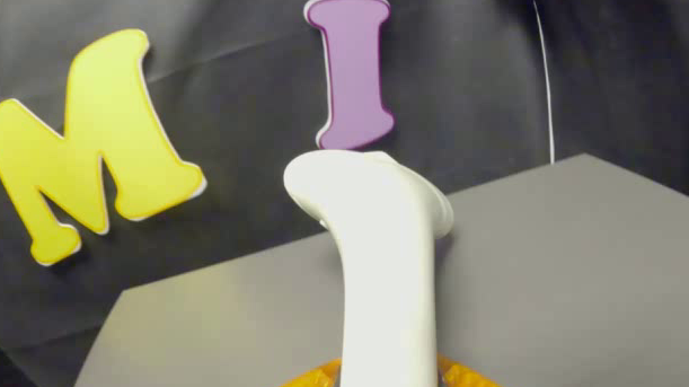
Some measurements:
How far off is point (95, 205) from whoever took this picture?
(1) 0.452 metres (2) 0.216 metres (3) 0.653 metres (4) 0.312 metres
(1)
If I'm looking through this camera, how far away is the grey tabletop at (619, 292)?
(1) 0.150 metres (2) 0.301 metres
(1)
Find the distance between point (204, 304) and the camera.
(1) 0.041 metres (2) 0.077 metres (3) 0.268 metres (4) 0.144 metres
(3)
